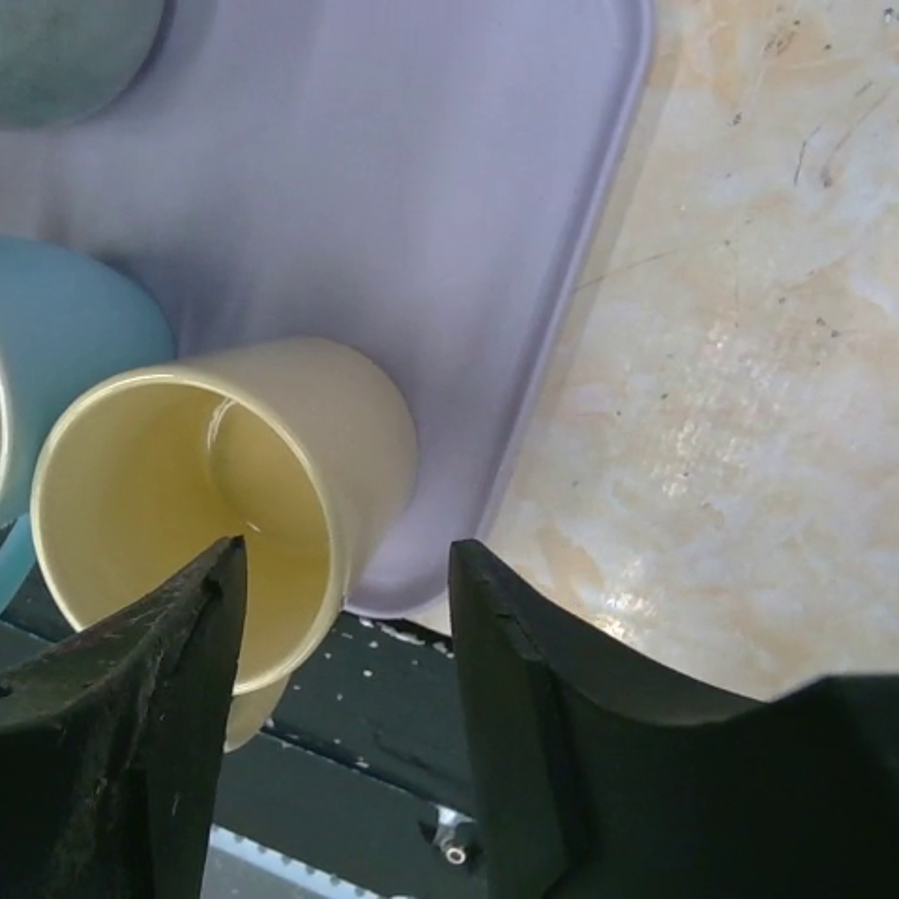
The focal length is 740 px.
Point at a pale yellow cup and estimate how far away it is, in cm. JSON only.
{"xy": [173, 459], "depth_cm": 22.7}
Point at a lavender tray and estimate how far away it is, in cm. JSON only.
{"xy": [377, 176], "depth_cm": 23.2}
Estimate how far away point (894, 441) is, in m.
0.218
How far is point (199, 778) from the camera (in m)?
0.108
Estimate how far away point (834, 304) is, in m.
0.213
